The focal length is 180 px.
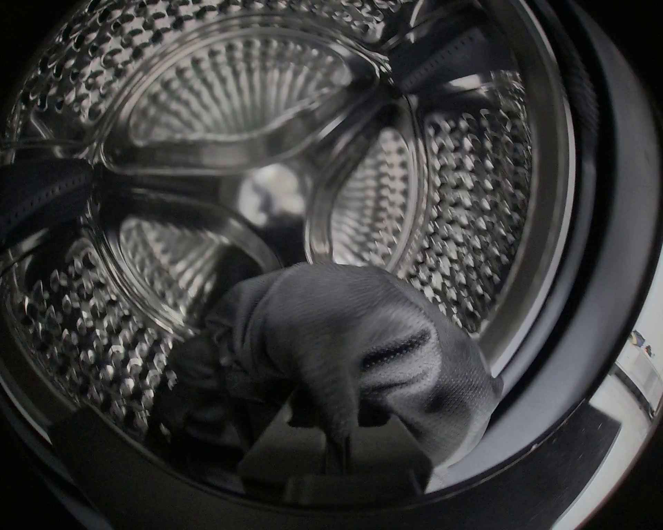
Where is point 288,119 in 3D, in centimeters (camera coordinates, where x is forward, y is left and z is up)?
(15.9, 4.5, 15.7)

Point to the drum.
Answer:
(241,103)

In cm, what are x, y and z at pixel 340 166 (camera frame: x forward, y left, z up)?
(19.7, -1.2, 11.7)

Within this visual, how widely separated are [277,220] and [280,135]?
94 millimetres

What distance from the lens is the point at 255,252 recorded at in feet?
0.656

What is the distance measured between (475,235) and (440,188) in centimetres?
8.4

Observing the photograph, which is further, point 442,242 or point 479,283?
point 442,242

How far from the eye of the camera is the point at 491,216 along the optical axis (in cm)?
15.3

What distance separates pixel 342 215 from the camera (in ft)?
0.752

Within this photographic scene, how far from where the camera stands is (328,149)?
0.183 meters

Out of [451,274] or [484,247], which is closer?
[484,247]

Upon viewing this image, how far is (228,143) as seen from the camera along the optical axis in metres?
0.148

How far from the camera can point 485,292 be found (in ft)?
0.531

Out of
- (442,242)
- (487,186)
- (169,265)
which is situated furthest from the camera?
(442,242)

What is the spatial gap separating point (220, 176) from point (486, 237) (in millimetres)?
296

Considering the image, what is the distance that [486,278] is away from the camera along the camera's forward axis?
162 mm

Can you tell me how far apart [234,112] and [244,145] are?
1.77 inches

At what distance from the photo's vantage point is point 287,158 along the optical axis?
0.169m
